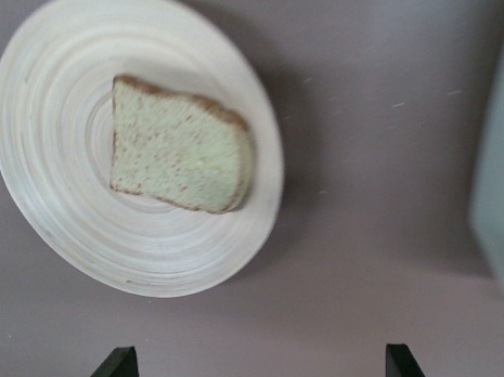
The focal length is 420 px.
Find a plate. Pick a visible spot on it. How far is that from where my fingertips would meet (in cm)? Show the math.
Where the fingertips would meet: pixel (262, 352), depth ≈ 16.4 cm
Plate: pixel (143, 246), depth ≈ 45.5 cm
Forward = object depth - fingertip depth = 45.5 - 16.4 = 29.1 cm
Right of the fingertips ≈ -14.8 cm
Down from the fingertips ≈ -0.9 cm
Distance = √(forward² + right² + down²) = √(29.1² + (-14.8)² + (-0.9)²) = 32.7 cm
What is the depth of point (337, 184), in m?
0.414
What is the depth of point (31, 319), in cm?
56.2
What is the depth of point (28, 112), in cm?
42.1
